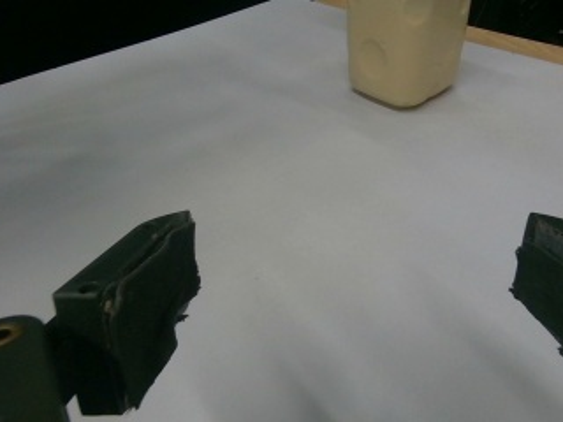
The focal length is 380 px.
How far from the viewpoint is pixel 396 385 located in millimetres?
165

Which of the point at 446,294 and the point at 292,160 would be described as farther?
the point at 292,160

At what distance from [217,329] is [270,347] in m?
0.030

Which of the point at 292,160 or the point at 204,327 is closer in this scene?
the point at 204,327

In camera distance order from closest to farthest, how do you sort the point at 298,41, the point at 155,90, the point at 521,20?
1. the point at 155,90
2. the point at 298,41
3. the point at 521,20

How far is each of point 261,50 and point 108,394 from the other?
1.527 feet

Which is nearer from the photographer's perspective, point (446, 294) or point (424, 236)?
point (446, 294)

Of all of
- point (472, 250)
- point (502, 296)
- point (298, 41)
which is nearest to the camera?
point (502, 296)

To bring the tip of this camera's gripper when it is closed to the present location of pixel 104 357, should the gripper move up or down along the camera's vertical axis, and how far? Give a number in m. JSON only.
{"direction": "down", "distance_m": 0.018}

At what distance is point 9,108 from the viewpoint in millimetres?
439

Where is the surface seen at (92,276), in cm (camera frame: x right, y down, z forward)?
(-3.2, 1.1, 6.7)

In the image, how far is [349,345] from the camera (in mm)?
182

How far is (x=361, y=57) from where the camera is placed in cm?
32.6

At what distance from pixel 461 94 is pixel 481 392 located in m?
0.271

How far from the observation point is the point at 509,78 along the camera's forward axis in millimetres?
346

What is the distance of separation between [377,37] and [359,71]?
1.54 inches

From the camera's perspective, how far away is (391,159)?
0.924ft

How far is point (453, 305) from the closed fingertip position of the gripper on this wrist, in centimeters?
11.1

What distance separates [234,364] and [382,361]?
70 mm

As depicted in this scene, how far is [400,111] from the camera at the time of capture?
12.89 inches

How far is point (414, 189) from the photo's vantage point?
25.5 centimetres

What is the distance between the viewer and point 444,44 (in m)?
0.299

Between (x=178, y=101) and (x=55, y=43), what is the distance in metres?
0.517

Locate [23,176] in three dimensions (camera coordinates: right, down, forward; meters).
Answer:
(-0.211, -0.028, 0.334)

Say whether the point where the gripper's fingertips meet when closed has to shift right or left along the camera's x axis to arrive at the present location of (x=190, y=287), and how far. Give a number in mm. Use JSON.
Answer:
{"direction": "left", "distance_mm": 39}

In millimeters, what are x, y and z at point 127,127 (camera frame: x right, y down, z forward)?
(-143, -78, 372)

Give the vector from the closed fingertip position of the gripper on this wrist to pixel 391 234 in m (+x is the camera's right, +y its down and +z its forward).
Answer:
(0.048, 0.008, 0.117)
